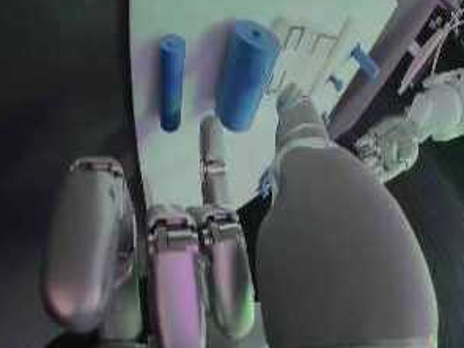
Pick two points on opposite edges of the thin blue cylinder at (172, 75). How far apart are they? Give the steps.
Real size ~ 4.7 cm
Endpoints: (172, 35), (172, 131)
Apparent size = 131 - 35 = 96 px
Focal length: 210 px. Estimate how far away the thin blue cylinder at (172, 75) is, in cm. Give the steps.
Distance from the camera = focal length * real size / apparent size = 210 * 4.7 / 96 = 10.3 cm
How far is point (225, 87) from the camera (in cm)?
13.7
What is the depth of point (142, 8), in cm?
7.7
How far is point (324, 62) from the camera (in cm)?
23.3
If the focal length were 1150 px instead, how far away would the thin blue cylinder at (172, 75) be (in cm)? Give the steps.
Distance from the camera = focal length * real size / apparent size = 1150 * 4.7 / 96 = 56.3 cm
